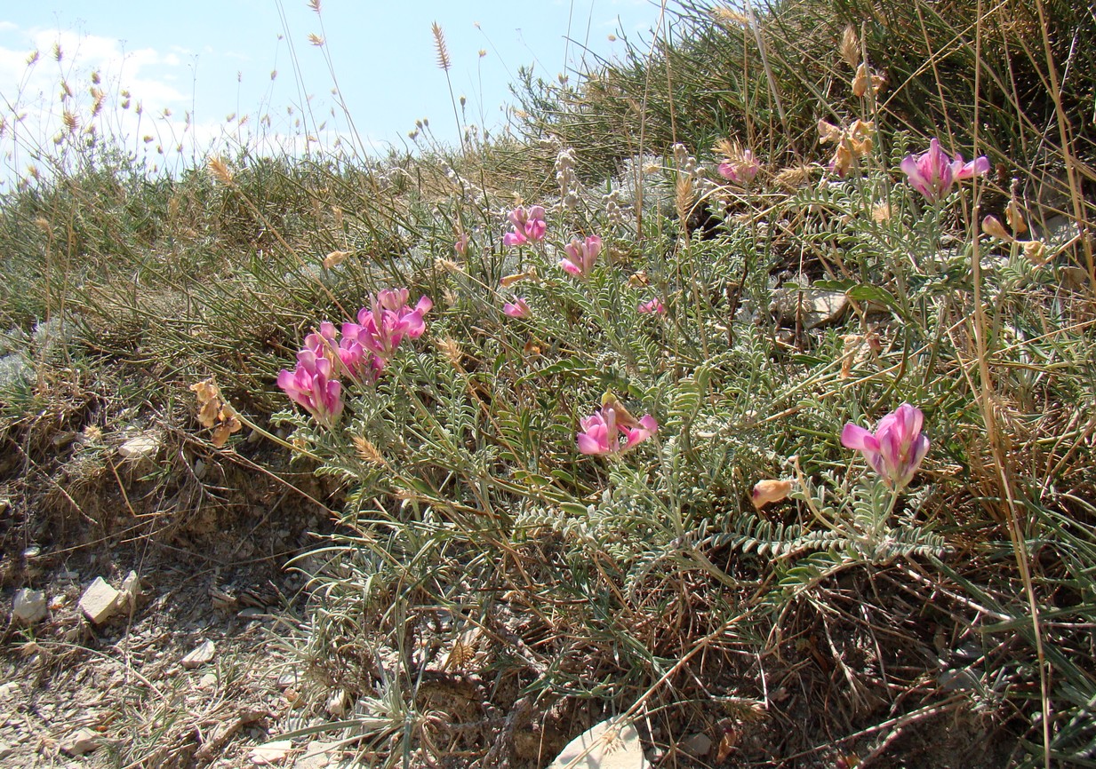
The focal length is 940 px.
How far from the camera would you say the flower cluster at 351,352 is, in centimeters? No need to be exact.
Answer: 36
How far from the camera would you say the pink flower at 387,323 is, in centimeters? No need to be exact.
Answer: 37
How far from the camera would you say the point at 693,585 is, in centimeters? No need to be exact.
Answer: 39
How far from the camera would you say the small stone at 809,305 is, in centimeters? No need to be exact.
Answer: 50
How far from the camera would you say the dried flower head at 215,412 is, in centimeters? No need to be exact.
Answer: 38
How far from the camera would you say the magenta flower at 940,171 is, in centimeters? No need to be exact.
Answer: 36
